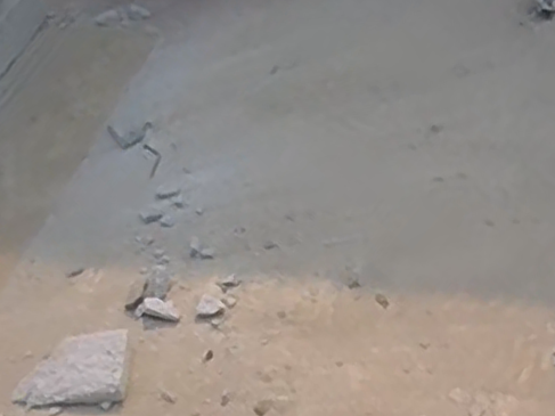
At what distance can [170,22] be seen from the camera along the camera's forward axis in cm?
134.4

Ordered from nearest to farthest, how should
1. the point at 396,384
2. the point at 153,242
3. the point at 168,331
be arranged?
the point at 396,384 → the point at 168,331 → the point at 153,242

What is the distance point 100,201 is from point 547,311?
582 millimetres

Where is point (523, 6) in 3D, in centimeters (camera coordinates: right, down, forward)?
(39.3, -32.2, 124.1)

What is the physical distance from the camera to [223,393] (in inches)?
32.50

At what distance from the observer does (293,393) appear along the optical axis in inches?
31.99

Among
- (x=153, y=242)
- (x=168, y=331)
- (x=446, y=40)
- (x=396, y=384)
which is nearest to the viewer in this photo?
(x=396, y=384)

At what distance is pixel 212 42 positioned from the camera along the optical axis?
50.35 inches

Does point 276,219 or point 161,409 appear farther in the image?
point 276,219

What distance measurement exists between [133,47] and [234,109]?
10.25 inches

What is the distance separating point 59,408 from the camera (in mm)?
829

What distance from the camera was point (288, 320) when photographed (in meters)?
0.88

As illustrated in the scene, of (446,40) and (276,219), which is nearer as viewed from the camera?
(276,219)

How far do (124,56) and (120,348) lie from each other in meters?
0.60

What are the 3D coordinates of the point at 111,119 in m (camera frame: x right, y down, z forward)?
(-0.248, -0.132, 1.157)

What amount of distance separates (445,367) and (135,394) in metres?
0.33

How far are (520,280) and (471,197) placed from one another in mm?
140

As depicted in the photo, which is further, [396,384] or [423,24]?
[423,24]

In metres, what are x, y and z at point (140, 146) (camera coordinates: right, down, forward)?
(-0.197, -0.088, 1.117)

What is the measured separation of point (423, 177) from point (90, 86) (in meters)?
0.55

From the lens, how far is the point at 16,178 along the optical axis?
1109 millimetres

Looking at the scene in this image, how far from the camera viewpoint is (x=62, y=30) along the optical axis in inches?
53.15

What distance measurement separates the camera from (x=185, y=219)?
1013 millimetres
